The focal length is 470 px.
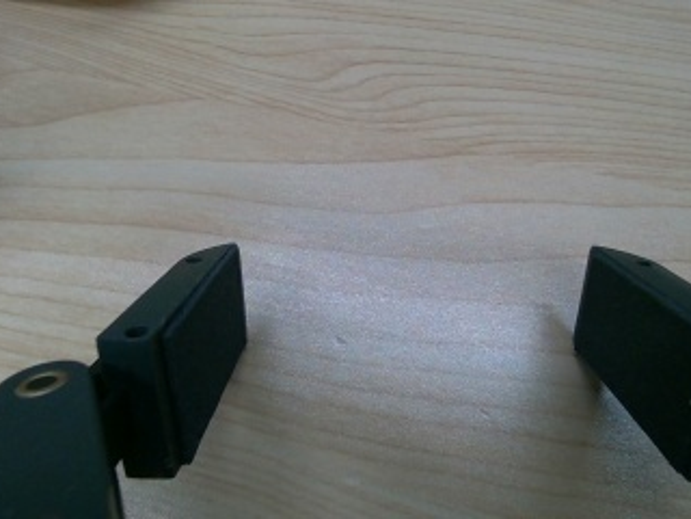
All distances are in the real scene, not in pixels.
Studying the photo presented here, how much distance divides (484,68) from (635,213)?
62 mm

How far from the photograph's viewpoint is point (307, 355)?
0.332ft

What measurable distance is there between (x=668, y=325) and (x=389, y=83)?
4.03 inches

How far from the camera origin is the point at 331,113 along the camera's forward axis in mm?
134

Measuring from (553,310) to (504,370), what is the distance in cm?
1.9

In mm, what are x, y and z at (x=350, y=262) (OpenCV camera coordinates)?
(1, 1, 111)

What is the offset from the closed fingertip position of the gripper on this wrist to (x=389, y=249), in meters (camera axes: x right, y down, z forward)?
(-0.005, -0.009, 0.001)

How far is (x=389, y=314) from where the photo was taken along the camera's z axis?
105mm

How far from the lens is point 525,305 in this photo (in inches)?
4.09

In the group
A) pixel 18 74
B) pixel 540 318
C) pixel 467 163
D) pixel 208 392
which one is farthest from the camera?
pixel 18 74

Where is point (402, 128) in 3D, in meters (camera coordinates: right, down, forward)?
(0.016, -0.036, 0.130)

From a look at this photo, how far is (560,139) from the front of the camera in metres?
0.126

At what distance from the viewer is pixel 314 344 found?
0.102 meters

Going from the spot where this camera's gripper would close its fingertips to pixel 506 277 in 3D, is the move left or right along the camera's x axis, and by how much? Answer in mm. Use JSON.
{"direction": "right", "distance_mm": 22}

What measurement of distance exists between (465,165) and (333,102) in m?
0.043

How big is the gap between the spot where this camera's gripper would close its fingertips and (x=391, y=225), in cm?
1.6

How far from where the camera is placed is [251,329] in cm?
10.5

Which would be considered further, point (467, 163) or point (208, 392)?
point (467, 163)

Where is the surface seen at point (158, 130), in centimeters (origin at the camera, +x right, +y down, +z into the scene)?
(-5.2, -3.6, 13.4)

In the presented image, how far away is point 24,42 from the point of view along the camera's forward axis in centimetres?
15.4

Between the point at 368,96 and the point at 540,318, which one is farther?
the point at 368,96

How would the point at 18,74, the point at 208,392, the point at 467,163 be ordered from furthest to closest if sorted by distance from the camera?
the point at 18,74, the point at 467,163, the point at 208,392

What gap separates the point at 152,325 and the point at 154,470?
0.066ft

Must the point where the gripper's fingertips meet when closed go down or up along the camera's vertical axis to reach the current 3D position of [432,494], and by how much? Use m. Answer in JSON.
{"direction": "down", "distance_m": 0.038}

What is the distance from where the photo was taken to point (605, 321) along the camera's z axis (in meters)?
0.079

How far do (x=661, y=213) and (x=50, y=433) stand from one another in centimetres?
13.1
